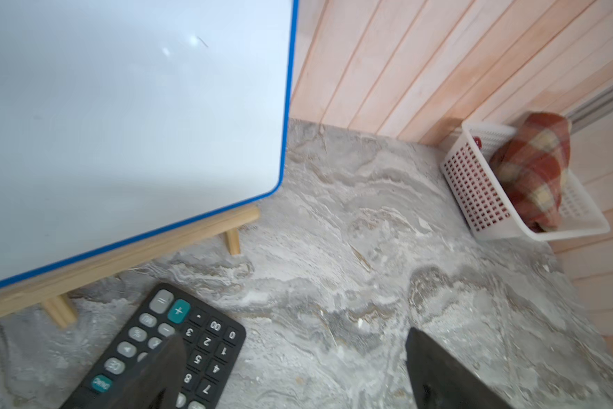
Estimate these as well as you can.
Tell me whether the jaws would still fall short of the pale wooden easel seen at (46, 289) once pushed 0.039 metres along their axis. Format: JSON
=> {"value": true}
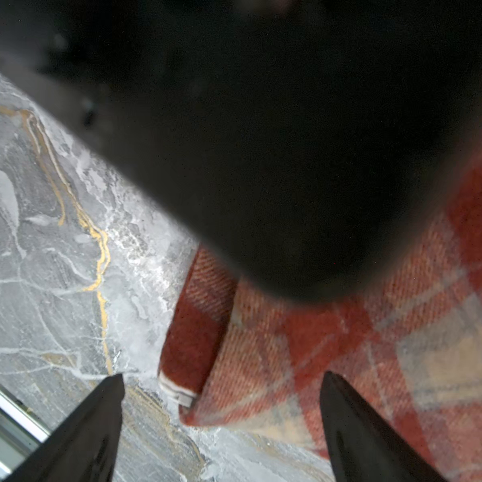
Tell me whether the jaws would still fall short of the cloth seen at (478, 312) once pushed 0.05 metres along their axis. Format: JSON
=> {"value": false}
